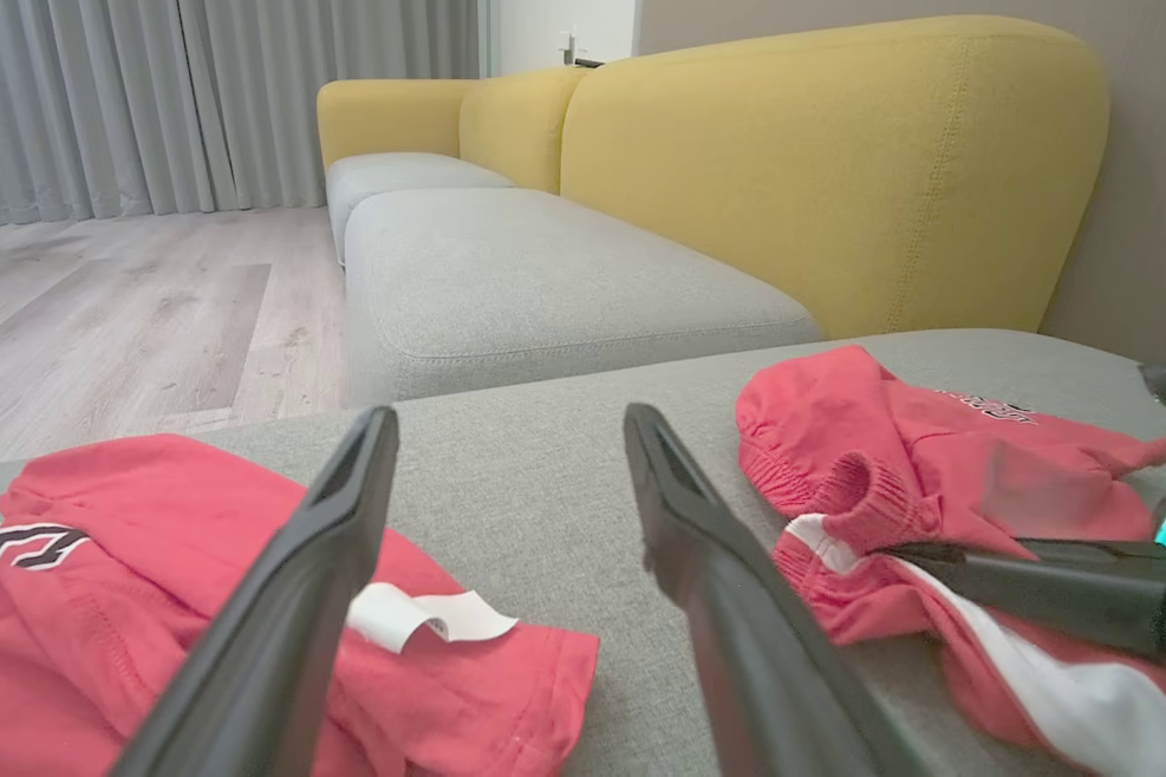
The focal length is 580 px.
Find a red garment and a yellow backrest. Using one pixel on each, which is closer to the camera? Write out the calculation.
Red garment: at (15, 680), depth ≈ 14.9 cm
Yellow backrest: at (861, 158), depth ≈ 70.6 cm
Compare the depths: 14.9 < 70.6
Answer: red garment
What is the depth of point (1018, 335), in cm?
57.7
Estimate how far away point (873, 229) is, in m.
0.701
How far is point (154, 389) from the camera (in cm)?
123.2
